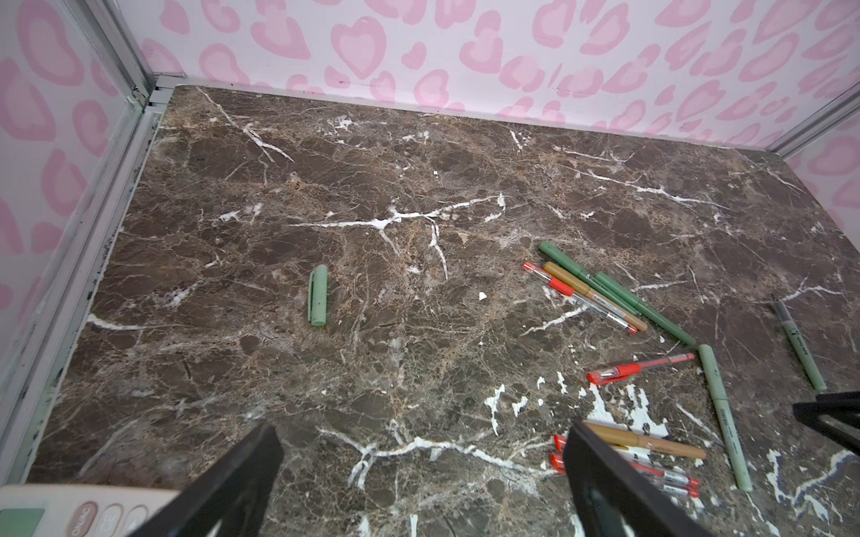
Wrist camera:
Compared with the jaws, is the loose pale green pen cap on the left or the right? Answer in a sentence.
Relative to the end effector, the loose pale green pen cap falls on the left.

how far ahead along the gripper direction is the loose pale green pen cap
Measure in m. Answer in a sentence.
The loose pale green pen cap lies ahead of the gripper tips, along the gripper axis, by 0.188 m.

